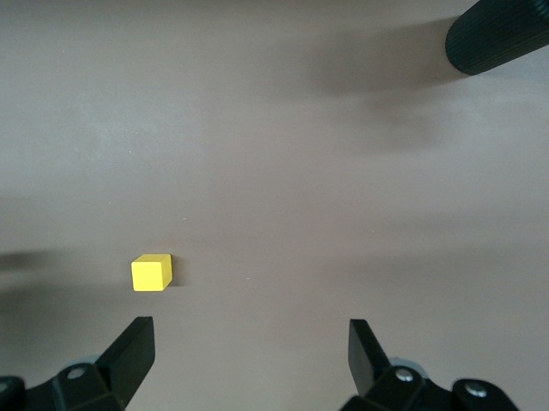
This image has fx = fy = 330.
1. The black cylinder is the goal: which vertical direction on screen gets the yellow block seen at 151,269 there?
up
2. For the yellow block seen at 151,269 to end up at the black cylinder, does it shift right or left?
right
